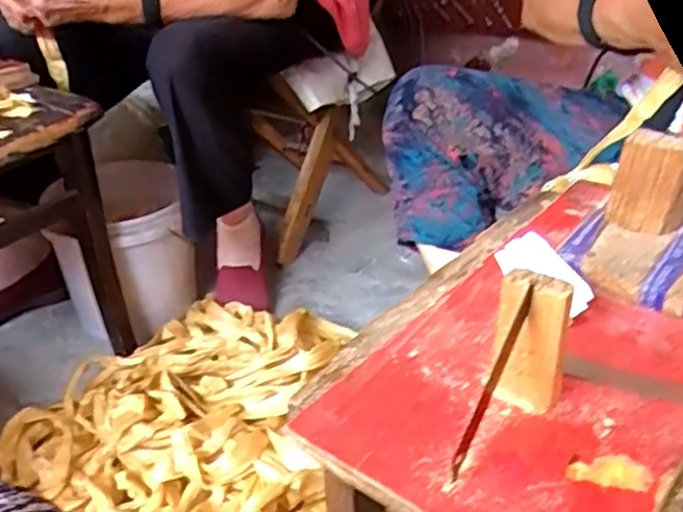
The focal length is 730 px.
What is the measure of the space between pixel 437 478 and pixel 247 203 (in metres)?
0.811

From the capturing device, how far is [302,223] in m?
1.349

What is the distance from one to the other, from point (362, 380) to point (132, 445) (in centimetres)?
56.9

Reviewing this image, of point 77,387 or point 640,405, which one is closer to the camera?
point 640,405

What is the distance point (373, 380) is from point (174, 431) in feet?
1.765

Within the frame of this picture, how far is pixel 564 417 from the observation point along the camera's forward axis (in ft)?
1.251

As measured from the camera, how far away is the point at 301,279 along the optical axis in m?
1.288

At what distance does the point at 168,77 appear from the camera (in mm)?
897

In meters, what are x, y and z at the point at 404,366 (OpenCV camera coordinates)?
(0.036, 0.064, 0.419)

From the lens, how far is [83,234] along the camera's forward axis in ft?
3.214

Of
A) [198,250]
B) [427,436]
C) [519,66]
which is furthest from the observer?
[519,66]

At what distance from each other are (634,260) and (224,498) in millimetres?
573

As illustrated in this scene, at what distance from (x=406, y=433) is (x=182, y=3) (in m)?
0.690

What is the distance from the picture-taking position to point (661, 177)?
1.564 feet

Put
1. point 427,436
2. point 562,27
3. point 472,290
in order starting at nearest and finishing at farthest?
point 427,436
point 472,290
point 562,27

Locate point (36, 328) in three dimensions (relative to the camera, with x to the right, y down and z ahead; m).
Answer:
(-0.508, 0.121, 1.196)

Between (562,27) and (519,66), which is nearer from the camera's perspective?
(562,27)

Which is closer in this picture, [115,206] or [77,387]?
[77,387]

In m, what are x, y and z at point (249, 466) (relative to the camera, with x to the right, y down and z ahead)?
(-0.107, 0.245, 0.840)

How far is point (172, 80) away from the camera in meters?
0.892

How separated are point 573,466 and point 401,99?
67.5cm

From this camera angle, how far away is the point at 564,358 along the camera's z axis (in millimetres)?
415

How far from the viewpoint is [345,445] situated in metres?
0.363
